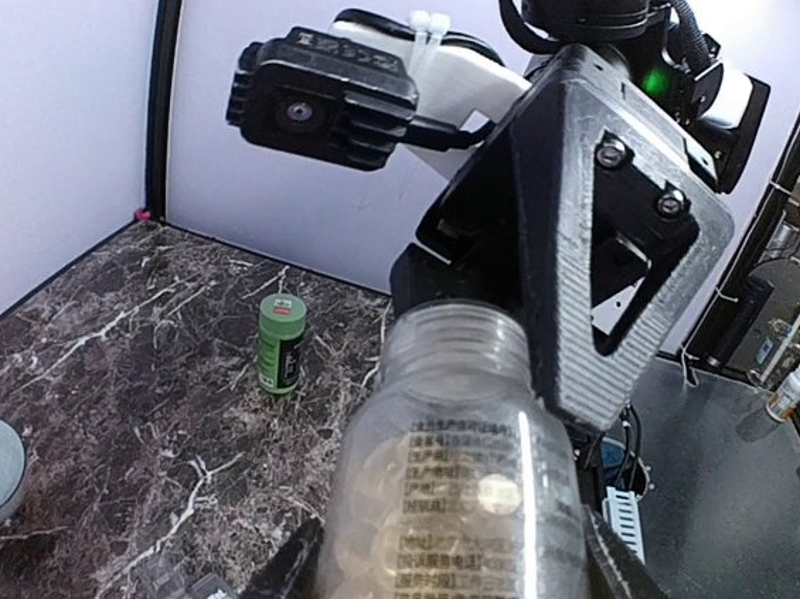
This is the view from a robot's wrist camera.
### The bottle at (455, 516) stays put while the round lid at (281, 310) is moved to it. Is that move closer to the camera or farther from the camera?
closer

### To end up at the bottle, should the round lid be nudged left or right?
right

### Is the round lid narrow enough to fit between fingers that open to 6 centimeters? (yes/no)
yes

